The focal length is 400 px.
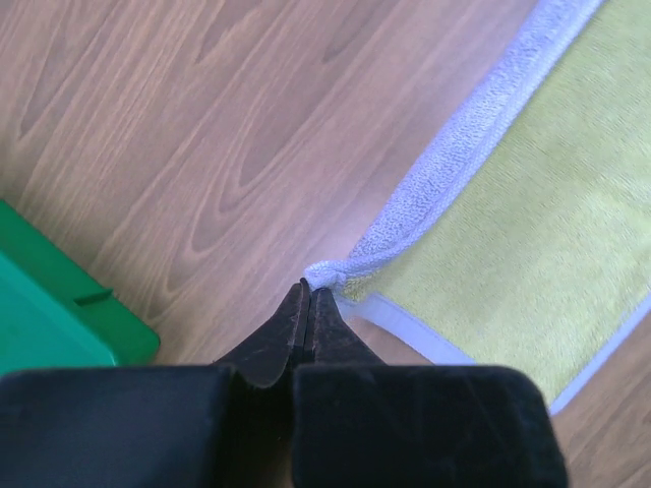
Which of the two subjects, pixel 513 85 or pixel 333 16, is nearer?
pixel 513 85

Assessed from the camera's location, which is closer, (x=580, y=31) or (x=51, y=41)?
(x=580, y=31)

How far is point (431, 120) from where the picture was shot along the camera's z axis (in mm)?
239

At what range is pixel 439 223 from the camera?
0.240 m

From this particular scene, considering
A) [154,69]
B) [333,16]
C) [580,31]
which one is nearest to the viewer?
[580,31]

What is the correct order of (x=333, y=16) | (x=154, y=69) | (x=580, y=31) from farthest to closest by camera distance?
(x=154, y=69) → (x=333, y=16) → (x=580, y=31)

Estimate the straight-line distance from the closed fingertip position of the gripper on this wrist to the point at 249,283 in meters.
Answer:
0.130

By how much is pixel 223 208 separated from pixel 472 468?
258 millimetres

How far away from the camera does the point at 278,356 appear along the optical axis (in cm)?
8.2

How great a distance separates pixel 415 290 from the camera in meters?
0.246

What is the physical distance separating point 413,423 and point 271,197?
0.790 feet

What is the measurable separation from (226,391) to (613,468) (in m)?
0.287

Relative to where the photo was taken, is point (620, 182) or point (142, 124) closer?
point (620, 182)

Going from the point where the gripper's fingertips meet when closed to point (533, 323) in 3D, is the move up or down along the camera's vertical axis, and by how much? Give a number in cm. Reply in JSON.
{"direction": "down", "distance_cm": 2.8}

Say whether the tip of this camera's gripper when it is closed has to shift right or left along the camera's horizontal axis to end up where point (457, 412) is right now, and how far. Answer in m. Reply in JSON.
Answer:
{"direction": "right", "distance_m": 0.016}

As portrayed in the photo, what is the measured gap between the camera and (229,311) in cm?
27.5

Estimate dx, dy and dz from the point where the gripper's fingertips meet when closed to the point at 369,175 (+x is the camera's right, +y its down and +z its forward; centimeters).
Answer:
(3.2, -6.3, 10.0)

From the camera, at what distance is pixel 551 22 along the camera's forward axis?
21.5 centimetres

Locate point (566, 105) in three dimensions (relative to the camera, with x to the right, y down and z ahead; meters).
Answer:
(0.135, -0.082, 0.223)

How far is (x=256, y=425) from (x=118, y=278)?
0.921ft

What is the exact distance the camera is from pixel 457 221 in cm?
23.9

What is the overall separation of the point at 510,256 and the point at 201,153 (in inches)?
8.25

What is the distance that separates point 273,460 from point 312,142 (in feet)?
0.712

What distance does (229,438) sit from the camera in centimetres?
4.2

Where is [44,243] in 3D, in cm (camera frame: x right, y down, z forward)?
(-21.0, -0.5, 29.0)

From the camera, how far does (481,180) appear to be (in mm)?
234

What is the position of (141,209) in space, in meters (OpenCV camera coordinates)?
(-0.134, -0.029, 0.284)
